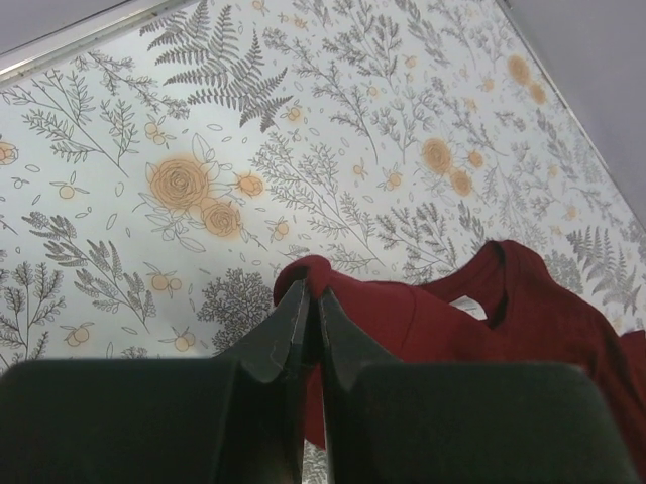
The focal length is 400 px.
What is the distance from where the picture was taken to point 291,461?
9.4 centimetres

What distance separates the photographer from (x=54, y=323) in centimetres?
25.8

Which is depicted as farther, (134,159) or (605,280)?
(605,280)

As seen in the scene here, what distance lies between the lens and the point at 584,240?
1.644ft

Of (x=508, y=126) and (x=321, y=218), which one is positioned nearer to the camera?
(x=321, y=218)

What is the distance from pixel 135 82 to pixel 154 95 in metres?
0.017

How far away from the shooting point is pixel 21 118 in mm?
270

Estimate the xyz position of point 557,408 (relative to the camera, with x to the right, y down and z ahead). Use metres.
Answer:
(0.019, 0.013, 0.031)

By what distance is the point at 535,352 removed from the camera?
16.35 inches

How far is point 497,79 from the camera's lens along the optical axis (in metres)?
0.481

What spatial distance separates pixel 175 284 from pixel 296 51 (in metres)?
0.240

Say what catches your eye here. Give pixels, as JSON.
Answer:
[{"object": "cloth", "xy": [424, 313]}]

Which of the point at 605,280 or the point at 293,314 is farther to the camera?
the point at 605,280

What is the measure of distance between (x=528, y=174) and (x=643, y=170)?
222 mm

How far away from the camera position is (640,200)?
1.872ft

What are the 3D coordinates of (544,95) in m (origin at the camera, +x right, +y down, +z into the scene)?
(0.303, -0.199, 0.516)

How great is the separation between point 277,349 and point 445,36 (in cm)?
48.4

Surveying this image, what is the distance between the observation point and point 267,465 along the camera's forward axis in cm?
7.1
